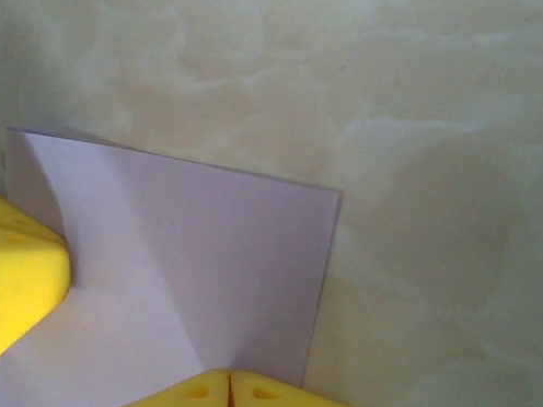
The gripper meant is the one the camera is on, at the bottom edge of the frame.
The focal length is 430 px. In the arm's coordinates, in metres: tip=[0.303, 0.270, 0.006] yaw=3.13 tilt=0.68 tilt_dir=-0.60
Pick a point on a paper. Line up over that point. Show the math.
Paper: pixel (204, 259)
Going straight down, the gripper lands at: (238, 392)
Gap right in the picture: about -0.007 m
Gap up in the picture: about 0.029 m
Picture right, in the arm's axes = (cos(yaw), sin(yaw)) = (cos(3.13), sin(3.13)) = (-1.000, 0.012)
Picture up, in the arm's axes = (-sin(yaw), cos(yaw)) = (-0.012, -1.000)
Move = gap right * picture right + gap up * picture up = -0.007 * (-1.000, 0.012) + 0.029 * (-0.012, -1.000) = (0.007, -0.029) m
Goal = tip + move = (0.303, 0.270) + (0.007, -0.029) = (0.310, 0.241) m
Distance to move = sqrt(0.007^2 + (-0.029)^2) = 0.030 m
Lined up already (within 0.02 m)? 0.030 >= 0.02, so no
